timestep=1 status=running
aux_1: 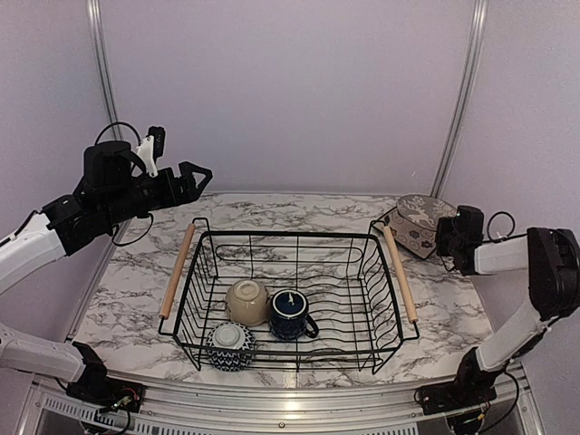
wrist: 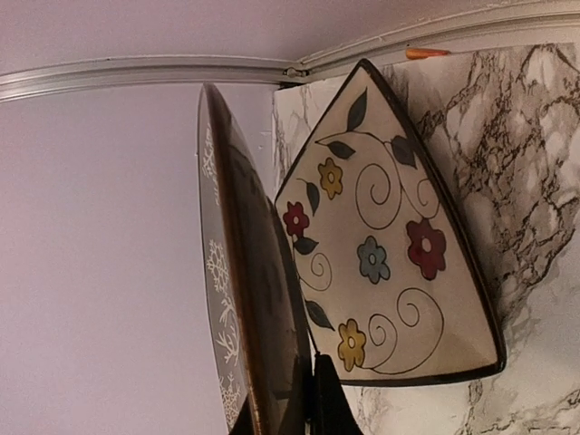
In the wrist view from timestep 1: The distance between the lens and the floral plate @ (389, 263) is 20.4 cm.
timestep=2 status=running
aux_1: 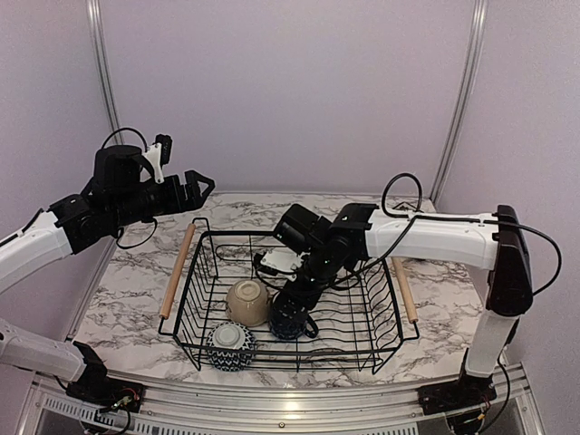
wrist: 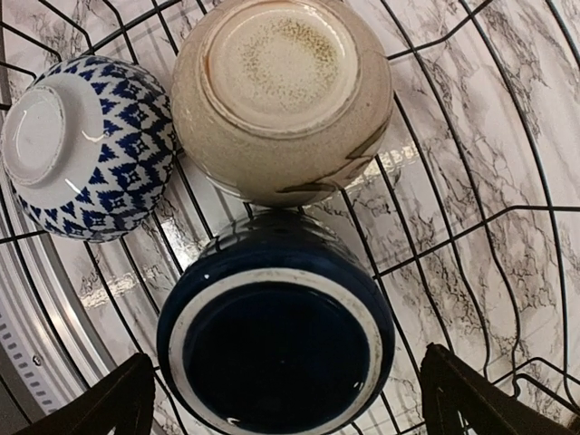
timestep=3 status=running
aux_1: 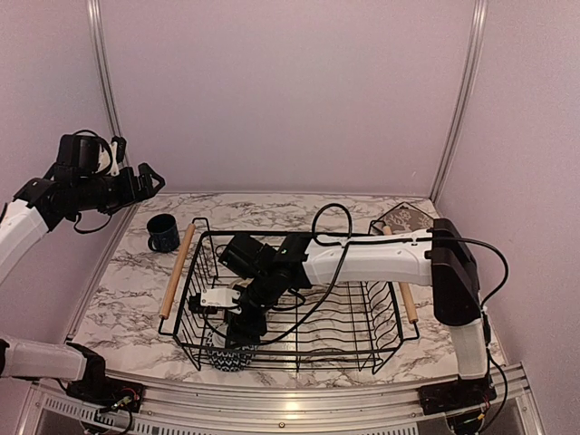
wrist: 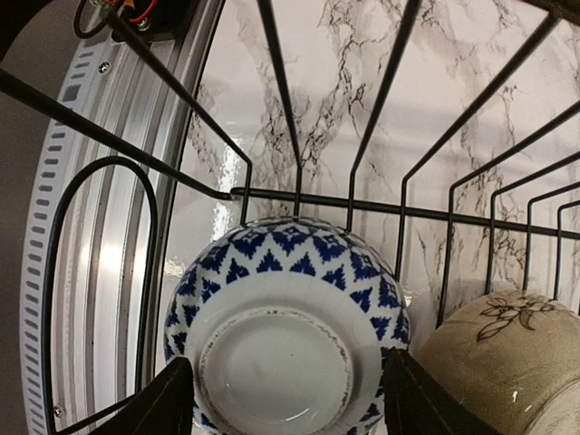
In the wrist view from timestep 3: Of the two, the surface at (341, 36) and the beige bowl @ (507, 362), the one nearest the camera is the beige bowl @ (507, 362).
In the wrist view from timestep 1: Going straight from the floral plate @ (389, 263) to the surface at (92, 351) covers 45.6 cm.
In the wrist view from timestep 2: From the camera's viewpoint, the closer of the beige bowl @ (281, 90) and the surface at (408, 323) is the beige bowl @ (281, 90).
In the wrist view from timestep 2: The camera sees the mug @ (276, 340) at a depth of 9.0 cm.
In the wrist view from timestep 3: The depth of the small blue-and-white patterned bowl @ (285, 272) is 9.9 cm.
